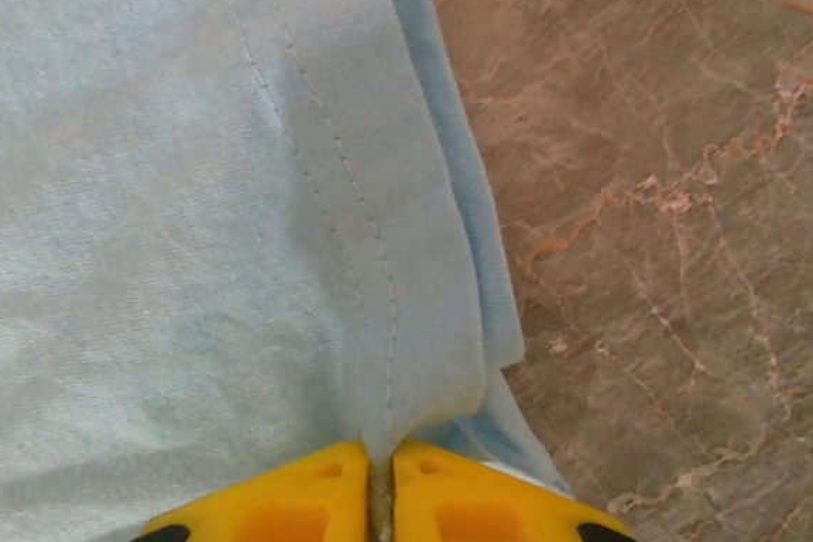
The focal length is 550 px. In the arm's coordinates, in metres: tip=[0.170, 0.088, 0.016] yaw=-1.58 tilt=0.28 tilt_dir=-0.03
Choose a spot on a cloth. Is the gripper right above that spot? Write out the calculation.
Cloth: at (213, 257)
Where the gripper would land: (383, 451)
Offset right in the picture: about -0.028 m
Offset up in the picture: about 0.036 m
Picture right, in the arm's axes = (cos(yaw), sin(yaw)) = (cos(-1.58), sin(-1.58)) = (-0.009, -1.000)
Picture up, in the arm's axes = (-sin(yaw), cos(yaw)) = (1.000, -0.009)
Move = offset right * picture right + offset up * picture up = -0.028 * (-0.009, -1.000) + 0.036 * (1.000, -0.009) = (0.036, 0.028) m
Target = tip + move = (0.170, 0.088) + (0.036, 0.028) = (0.206, 0.116) m
Distance to move = sqrt(0.036^2 + 0.028^2) = 0.046 m
Lined up (within 0.02 m)? 0.046 >= 0.02, so no
